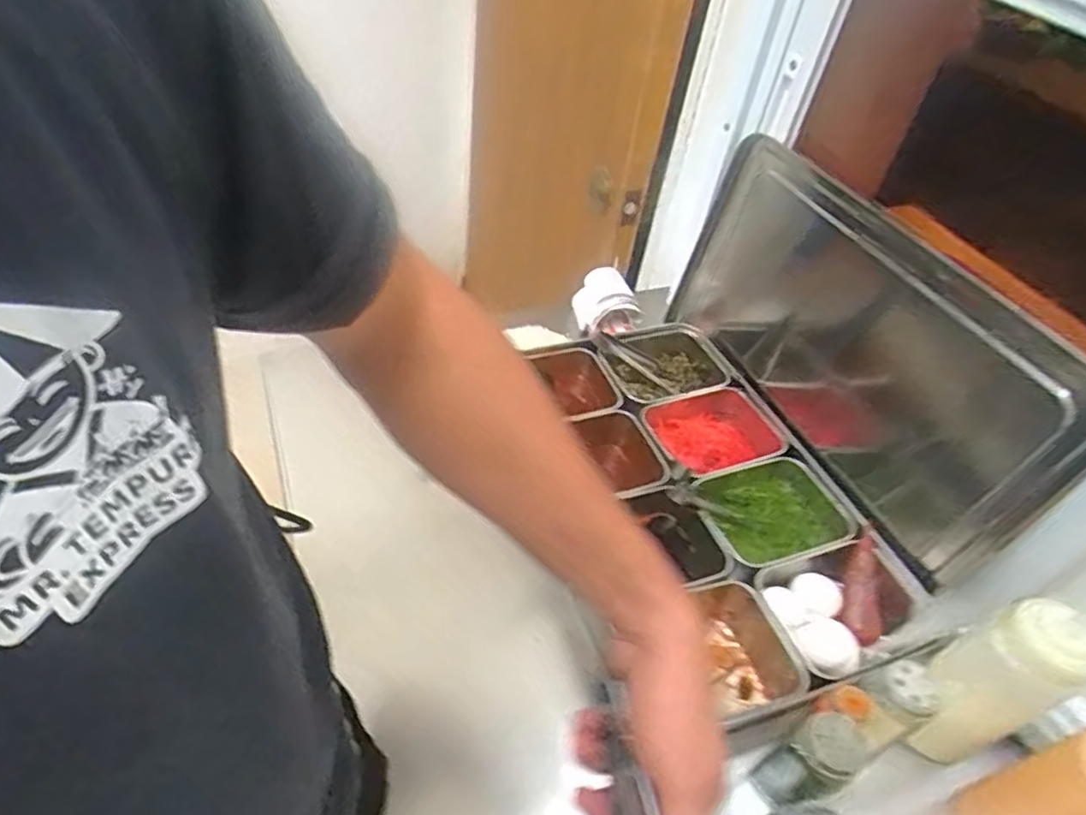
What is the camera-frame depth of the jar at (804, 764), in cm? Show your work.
Edge pixels: (770, 802), (855, 722)
Physical span parallel to the image plane ~ 8.4 cm
Apparent span = sqrt((855 - 770)**2 + (802 - 722)**2) = 117 px
Focal length ~ 680 px
Depth = focal length * physical span / apparent span = 680 * 8.4 / 117 = 48.8 cm
